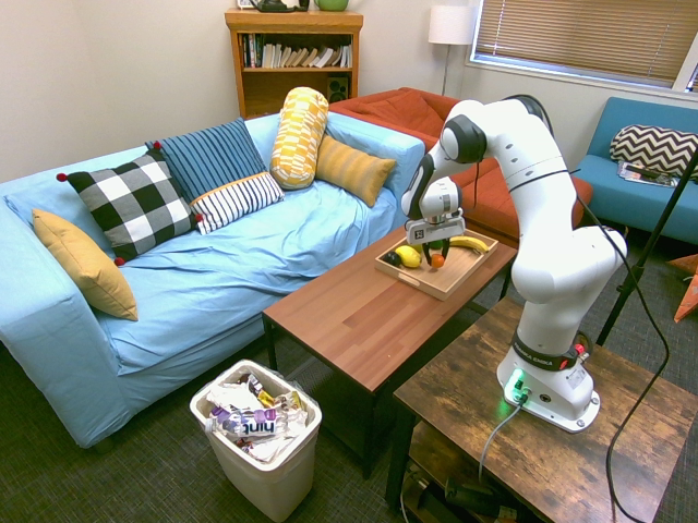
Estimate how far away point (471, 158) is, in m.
1.065
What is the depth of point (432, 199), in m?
1.258
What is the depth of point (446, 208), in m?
1.277
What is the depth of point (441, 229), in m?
1.440
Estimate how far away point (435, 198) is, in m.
1.259
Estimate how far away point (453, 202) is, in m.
1.270
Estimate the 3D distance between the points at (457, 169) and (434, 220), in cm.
30.8
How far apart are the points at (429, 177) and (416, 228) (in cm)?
30.1
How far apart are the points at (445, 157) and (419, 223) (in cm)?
35.3
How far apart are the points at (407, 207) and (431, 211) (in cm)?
7.1
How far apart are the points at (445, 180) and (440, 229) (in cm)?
19.9
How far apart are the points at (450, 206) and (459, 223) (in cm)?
18.4
